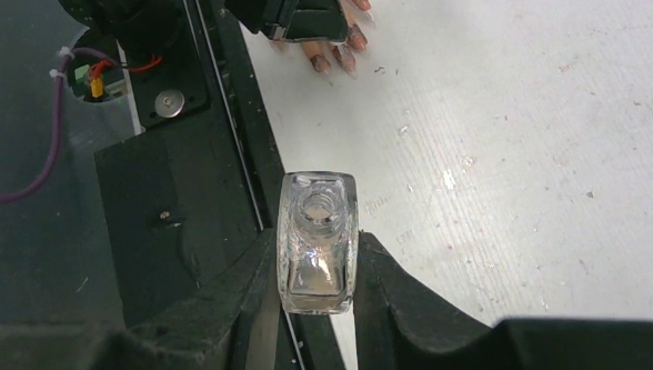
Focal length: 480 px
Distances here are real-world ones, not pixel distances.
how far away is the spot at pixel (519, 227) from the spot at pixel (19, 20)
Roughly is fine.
552 millimetres
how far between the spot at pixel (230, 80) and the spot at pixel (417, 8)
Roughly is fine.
186 millimetres
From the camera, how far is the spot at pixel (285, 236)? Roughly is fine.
124 millimetres
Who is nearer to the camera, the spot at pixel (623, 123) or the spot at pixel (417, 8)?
The spot at pixel (623, 123)
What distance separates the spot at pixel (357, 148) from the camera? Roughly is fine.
415 millimetres
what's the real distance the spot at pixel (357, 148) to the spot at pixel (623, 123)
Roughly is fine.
214 millimetres
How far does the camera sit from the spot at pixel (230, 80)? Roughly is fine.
456 millimetres
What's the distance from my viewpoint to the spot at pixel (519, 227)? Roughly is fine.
373 millimetres
